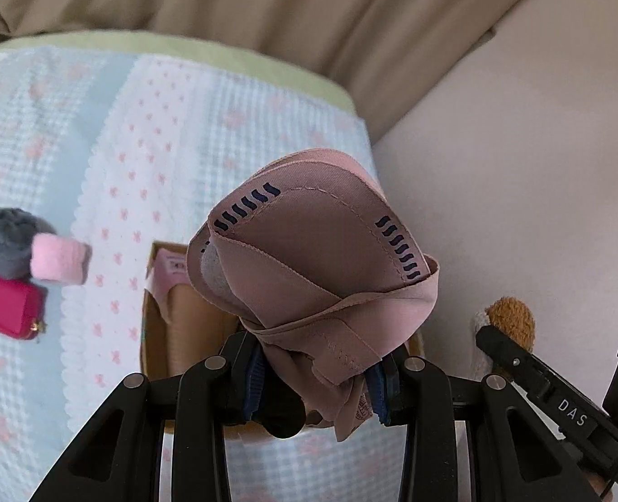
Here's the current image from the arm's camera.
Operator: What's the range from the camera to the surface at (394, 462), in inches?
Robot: 13.3
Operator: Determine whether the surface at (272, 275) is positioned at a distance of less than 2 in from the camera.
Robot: Nope.
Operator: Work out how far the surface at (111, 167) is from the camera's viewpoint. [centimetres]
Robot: 37.0
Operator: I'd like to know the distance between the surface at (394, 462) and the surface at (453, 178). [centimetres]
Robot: 59.9
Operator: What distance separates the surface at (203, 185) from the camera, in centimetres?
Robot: 44.3
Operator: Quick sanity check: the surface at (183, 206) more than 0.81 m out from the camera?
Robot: Nope.
